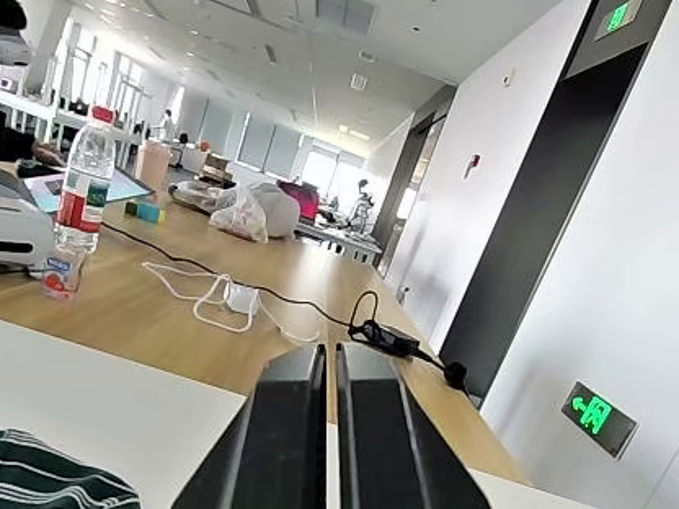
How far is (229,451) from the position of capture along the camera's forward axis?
6.3cm

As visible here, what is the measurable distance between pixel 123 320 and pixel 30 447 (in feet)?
0.980

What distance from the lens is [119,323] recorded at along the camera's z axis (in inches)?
22.81

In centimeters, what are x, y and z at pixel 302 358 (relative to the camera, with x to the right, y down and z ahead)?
(-0.6, 1.8, 8.5)

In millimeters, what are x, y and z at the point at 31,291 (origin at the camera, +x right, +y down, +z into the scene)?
(-361, 44, 582)

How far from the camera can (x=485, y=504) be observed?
0.058 metres

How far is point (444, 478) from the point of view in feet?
0.197

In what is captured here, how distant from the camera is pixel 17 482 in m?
0.275

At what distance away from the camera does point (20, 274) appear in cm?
61.6

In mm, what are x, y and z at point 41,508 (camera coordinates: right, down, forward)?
(-169, 143, 264)

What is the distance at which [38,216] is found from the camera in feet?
2.036

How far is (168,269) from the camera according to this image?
873 millimetres

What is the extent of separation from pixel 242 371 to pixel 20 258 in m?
0.305

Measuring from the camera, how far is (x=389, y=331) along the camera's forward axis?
0.865m
